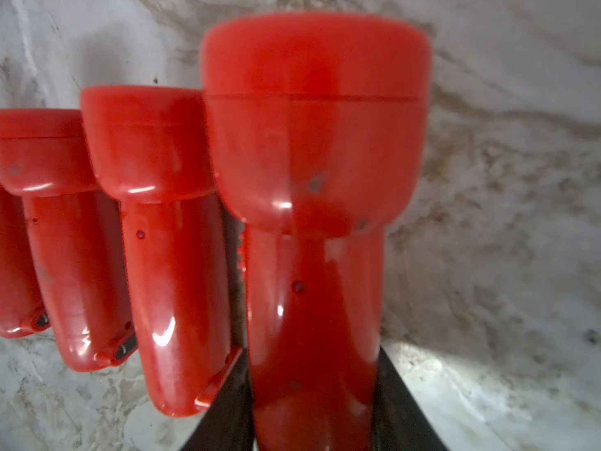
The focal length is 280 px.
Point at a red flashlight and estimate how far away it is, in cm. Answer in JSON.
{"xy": [35, 142], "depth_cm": 10.9}
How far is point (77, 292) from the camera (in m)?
0.13
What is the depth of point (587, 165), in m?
0.07
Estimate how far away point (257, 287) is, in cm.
6.5
